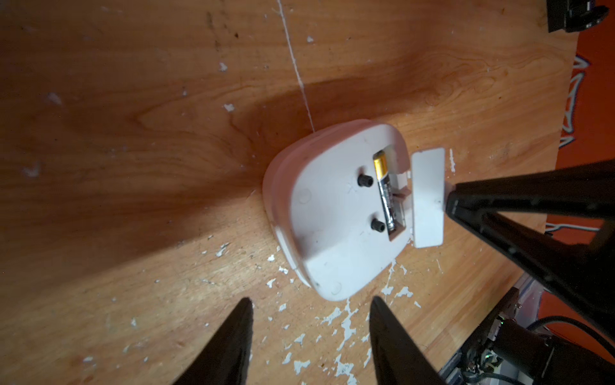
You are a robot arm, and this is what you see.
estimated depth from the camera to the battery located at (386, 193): 13 centimeters
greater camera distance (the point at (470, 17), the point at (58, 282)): the point at (470, 17)
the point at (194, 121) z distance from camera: 11 centimeters
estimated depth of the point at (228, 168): 12 centimeters
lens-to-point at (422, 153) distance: 12 centimeters
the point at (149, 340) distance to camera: 11 centimeters
